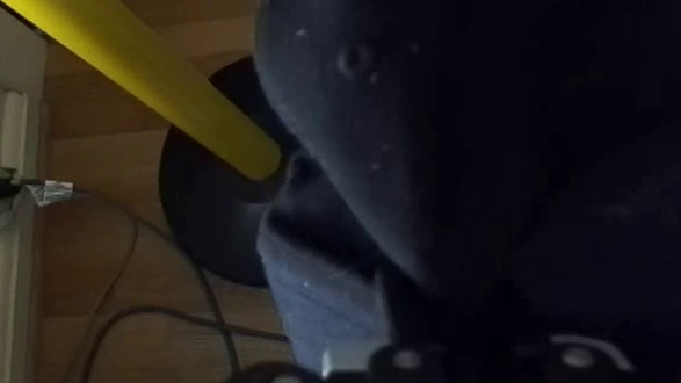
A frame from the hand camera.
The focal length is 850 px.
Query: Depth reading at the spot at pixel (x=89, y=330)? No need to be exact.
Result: 1239 millimeters
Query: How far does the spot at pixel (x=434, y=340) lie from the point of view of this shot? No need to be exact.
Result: 136 millimeters
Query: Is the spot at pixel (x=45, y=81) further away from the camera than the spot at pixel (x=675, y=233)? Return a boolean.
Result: true
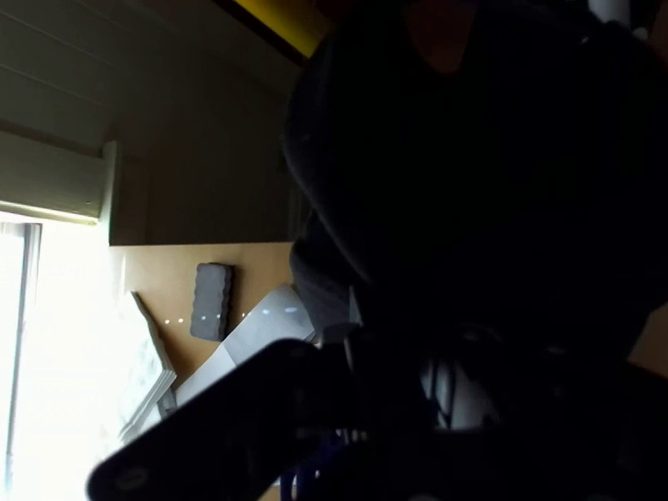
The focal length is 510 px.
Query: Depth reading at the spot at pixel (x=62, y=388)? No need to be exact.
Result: 862 millimeters
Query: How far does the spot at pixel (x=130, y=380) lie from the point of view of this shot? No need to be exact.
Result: 772 millimeters
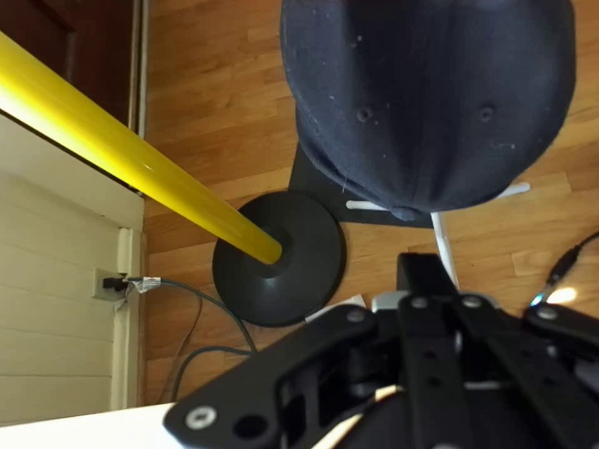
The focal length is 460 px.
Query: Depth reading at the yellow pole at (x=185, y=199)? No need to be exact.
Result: 759 millimeters
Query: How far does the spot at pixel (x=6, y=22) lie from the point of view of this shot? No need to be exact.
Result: 1082 millimeters
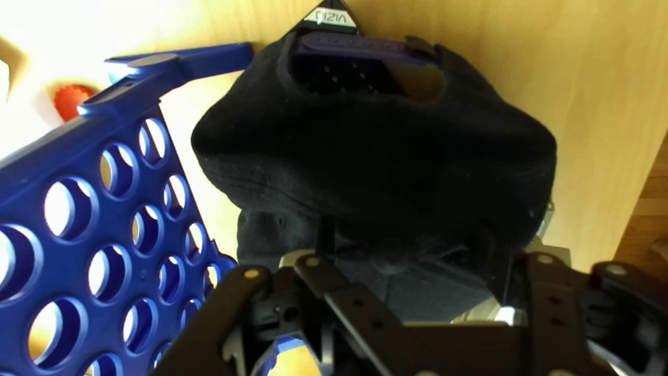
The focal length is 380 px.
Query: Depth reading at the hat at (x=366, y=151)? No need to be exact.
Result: 170 millimeters
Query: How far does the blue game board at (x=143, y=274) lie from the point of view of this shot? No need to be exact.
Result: 193 millimeters
